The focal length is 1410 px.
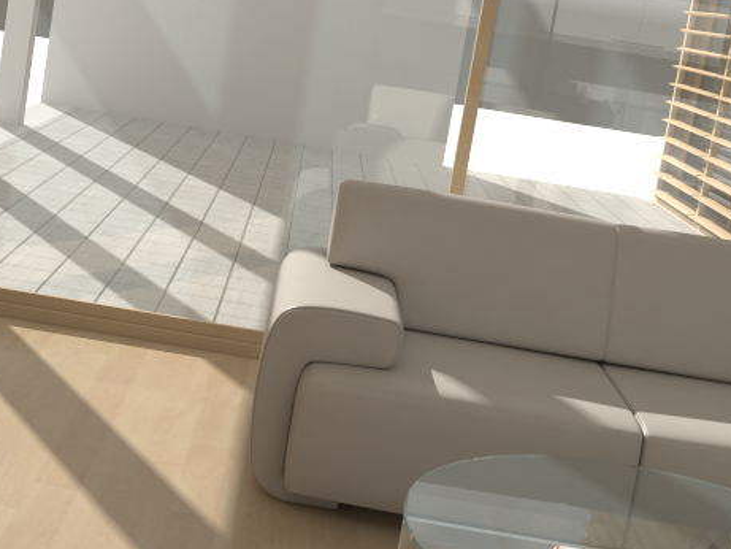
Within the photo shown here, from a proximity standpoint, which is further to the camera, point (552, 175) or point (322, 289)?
point (552, 175)

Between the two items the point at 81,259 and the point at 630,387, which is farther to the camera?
the point at 81,259

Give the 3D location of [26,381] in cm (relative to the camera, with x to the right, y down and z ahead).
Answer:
(-112, 35, 462)

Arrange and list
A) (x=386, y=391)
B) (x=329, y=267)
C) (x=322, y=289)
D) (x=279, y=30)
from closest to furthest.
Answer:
(x=386, y=391)
(x=322, y=289)
(x=329, y=267)
(x=279, y=30)

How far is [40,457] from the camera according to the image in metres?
3.99

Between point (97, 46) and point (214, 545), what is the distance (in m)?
2.25

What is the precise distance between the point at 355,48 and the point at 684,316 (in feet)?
5.17

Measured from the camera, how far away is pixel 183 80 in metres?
5.19

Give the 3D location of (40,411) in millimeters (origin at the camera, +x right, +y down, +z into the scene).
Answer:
(-1013, 427, 4364)

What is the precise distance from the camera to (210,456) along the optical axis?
4.26m

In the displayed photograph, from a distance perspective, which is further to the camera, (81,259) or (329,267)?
(81,259)

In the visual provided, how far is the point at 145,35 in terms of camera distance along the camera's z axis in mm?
5157

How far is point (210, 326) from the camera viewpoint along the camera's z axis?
5.39m

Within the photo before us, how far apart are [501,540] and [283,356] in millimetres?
1087

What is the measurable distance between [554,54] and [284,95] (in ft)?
3.29

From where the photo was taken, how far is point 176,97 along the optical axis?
17.1ft

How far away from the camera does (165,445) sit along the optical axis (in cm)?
428

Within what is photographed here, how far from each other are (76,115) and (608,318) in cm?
211

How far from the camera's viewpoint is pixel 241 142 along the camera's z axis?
207 inches

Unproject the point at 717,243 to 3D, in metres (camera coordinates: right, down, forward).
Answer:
(1.10, -0.10, 4.54)

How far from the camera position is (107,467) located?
4017 mm

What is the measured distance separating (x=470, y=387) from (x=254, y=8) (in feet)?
6.27

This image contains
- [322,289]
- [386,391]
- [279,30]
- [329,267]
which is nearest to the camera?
[386,391]
